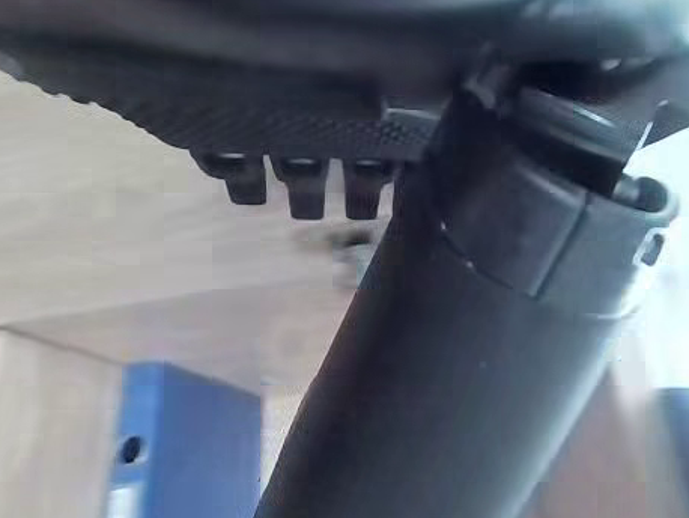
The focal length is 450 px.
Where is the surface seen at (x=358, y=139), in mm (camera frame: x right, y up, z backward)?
(3, 23, -90)

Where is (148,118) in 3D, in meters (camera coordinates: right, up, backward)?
(-0.031, 0.022, -0.076)

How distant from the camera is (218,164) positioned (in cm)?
13.2

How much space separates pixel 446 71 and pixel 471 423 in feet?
0.142

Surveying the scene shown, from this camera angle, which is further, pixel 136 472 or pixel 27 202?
pixel 136 472

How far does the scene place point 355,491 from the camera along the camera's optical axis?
6.2cm

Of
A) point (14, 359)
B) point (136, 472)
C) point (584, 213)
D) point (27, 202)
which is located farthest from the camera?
point (136, 472)

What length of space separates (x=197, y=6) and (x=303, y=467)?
60mm

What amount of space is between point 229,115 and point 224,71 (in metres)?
0.020

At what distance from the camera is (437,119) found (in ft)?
0.204

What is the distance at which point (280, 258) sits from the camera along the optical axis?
25.9 centimetres

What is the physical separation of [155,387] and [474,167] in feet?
1.393

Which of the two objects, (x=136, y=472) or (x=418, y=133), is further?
(x=136, y=472)

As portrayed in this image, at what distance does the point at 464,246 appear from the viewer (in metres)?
0.052

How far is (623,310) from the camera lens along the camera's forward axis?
0.050 meters

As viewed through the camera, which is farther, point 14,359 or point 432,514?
point 14,359

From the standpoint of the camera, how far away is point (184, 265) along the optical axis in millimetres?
265

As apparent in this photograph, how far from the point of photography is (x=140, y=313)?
0.314m

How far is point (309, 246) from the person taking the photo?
0.251m

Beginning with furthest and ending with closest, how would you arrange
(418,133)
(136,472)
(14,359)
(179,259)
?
(136,472) > (14,359) > (179,259) > (418,133)

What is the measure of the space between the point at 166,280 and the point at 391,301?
24.7cm

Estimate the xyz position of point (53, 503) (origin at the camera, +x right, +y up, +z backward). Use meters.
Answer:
(-0.211, -0.178, -0.330)
